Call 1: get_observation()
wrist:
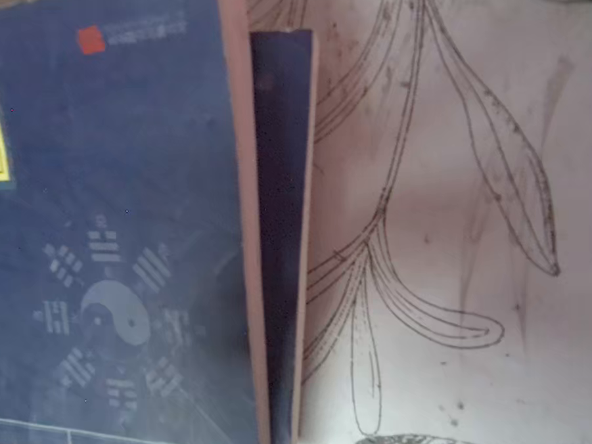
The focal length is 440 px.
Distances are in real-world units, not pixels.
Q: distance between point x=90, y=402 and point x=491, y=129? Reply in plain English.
Close to 140 mm.
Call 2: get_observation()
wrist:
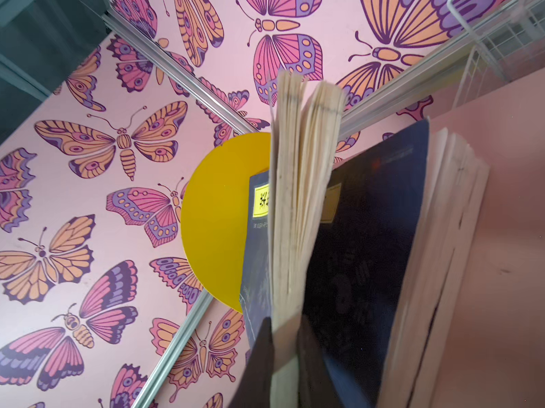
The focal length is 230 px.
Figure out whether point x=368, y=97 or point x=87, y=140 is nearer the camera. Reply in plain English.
Point x=368, y=97 is nearer the lens.
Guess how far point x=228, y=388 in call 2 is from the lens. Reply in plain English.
Point x=228, y=388 in call 2 sits about 634 mm away.
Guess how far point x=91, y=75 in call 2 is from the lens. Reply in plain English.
Point x=91, y=75 in call 2 sits about 579 mm away.
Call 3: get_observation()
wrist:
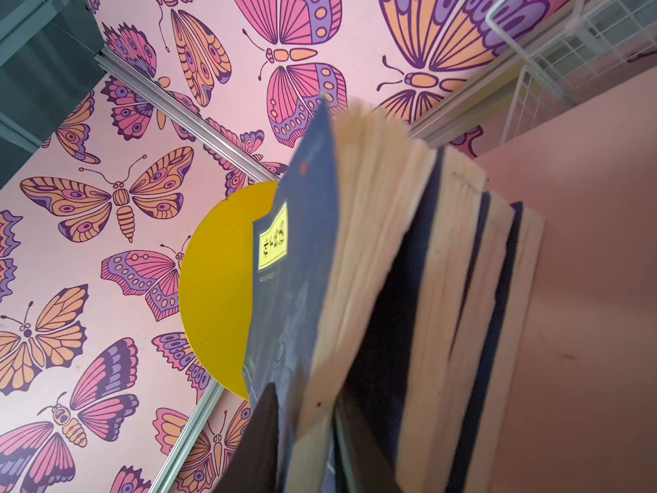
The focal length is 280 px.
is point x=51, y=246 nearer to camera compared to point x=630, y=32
No.
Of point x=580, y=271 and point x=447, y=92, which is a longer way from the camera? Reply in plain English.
Point x=447, y=92.
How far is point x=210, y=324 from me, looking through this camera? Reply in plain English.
The camera is 235 mm from point x=210, y=324.
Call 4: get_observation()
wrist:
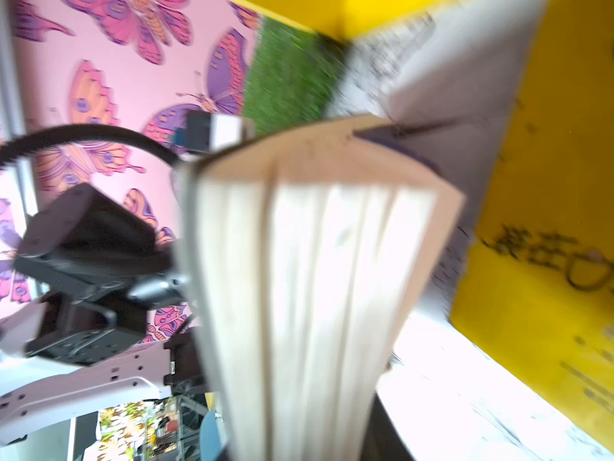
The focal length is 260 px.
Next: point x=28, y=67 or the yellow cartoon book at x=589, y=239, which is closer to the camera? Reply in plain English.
The yellow cartoon book at x=589, y=239, it seems.
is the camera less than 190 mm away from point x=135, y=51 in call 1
Yes.
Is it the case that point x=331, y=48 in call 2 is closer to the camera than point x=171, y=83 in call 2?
Yes.
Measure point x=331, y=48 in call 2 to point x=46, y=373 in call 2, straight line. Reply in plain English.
Best guess: 826 mm.
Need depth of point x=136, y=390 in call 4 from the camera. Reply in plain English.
About 362 mm.
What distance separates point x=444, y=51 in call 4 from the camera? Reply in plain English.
About 168 mm.
